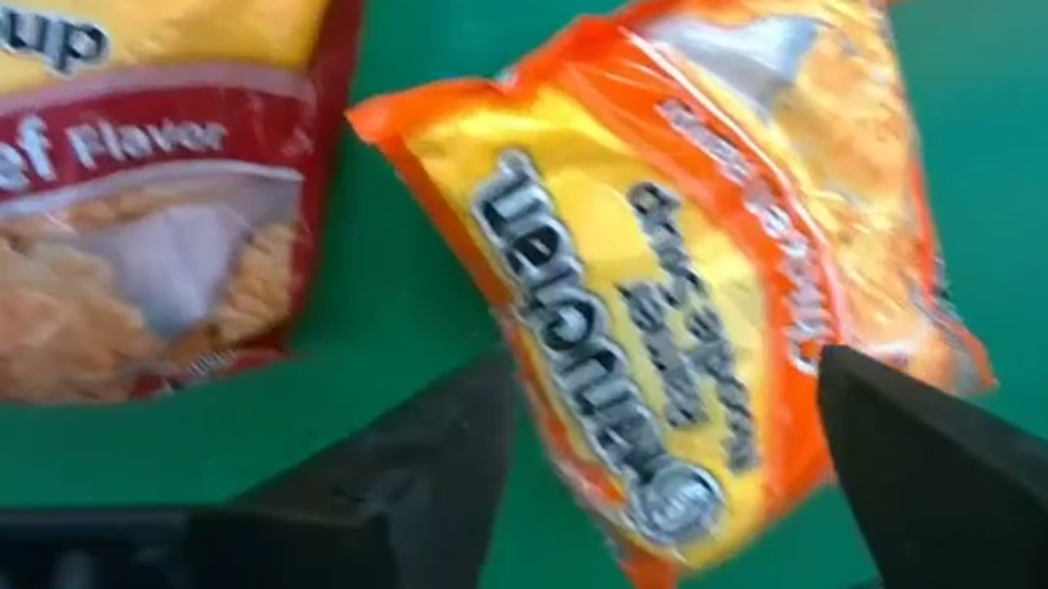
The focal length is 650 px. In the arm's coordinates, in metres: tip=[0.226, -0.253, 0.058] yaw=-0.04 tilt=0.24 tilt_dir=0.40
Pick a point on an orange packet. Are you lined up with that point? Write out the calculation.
Orange packet: at (696, 293)
Where the gripper would land: (637, 328)
Gap right in the picture: about 0.013 m
Gap up in the picture: about 0.006 m
Picture right, in the arm's axes = (cos(yaw), sin(yaw)) = (cos(-0.04), sin(-0.04)) = (0.999, -0.040)
Picture up, in the arm's axes = (-sin(yaw), cos(yaw)) = (0.040, 0.999)
Move = gap right * picture right + gap up * picture up = 0.013 * (0.999, -0.040) + 0.006 * (0.040, 0.999) = (0.013, 0.005) m
New position = tip + move = (0.226, -0.253) + (0.013, 0.005) = (0.239, -0.248) m
Length of the move = sqrt(0.013^2 + 0.005^2) = 0.014 m
Lined up (within 0.02 m)? 0.014 < 0.02, so yes
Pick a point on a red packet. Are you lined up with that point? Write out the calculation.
Red packet: at (135, 153)
Where the gripper would land: (637, 328)
Gap right in the picture: about -0.090 m
Gap up in the picture: about 0.035 m
Picture right, in the arm's axes = (cos(yaw), sin(yaw)) = (cos(-0.04), sin(-0.04)) = (0.999, -0.040)
Picture up, in the arm's axes = (-sin(yaw), cos(yaw)) = (0.040, 0.999)
Move = gap right * picture right + gap up * picture up = -0.090 * (0.999, -0.040) + 0.035 * (0.040, 0.999) = (-0.089, 0.039) m
New position = tip + move = (0.226, -0.253) + (-0.089, 0.039) = (0.137, -0.214) m
Length of the move = sqrt((-0.089)^2 + 0.039^2) = 0.097 m
Lined up (within 0.02 m)? 0.097 >= 0.02, so no
